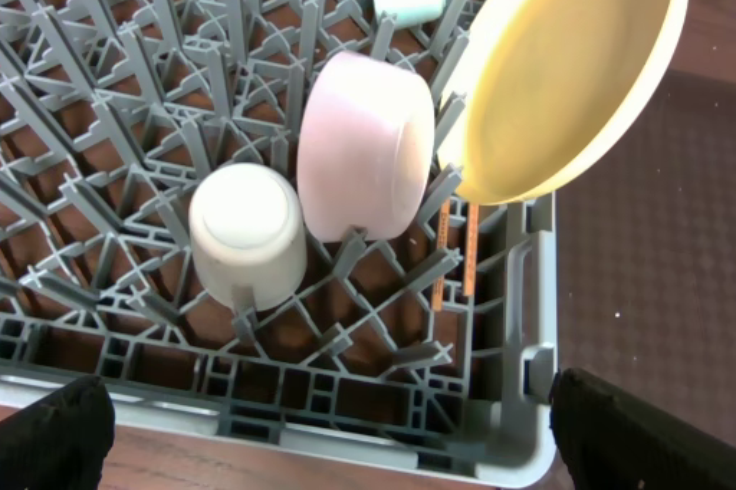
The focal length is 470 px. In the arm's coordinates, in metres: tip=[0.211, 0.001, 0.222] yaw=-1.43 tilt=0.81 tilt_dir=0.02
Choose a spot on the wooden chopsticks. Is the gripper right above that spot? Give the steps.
Wooden chopsticks: pixel (470, 260)
Going straight down, the gripper lands at: (279, 398)
Error right in the image ≈ 0.134 m
Error up in the image ≈ 0.095 m
Image right, in the arm's axes = (cos(yaw), sin(yaw)) = (cos(-1.43), sin(-1.43)) = (0.140, -0.990)
Image up, in the arm's axes = (-sin(yaw), cos(yaw)) = (0.990, 0.140)
Move = error right × image right + error up × image up = 0.134 × (0.140, -0.990) + 0.095 × (0.990, 0.140) = (0.113, -0.119) m
Goal = tip + move = (0.211, 0.001) + (0.113, -0.119) = (0.324, -0.118) m
Length of the move = √(0.113² + (-0.119)²) = 0.164 m
Lined up (within 0.02 m)? 0.164 ≥ 0.02, so no
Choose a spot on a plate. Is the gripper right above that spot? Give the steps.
Plate: pixel (569, 89)
Going straight down, the gripper lands at: (279, 398)
Error right in the image ≈ 0.161 m
Error up in the image ≈ 0.175 m
Image right, in the arm's axes = (cos(yaw), sin(yaw)) = (cos(-1.43), sin(-1.43)) = (0.140, -0.990)
Image up, in the arm's axes = (-sin(yaw), cos(yaw)) = (0.990, 0.140)
Move = error right × image right + error up × image up = 0.161 × (0.140, -0.990) + 0.175 × (0.990, 0.140) = (0.196, -0.135) m
Goal = tip + move = (0.211, 0.001) + (0.196, -0.135) = (0.407, -0.134) m
Length of the move = √(0.196² + (-0.135)²) = 0.238 m
Lined up (within 0.02 m)? 0.238 ≥ 0.02, so no
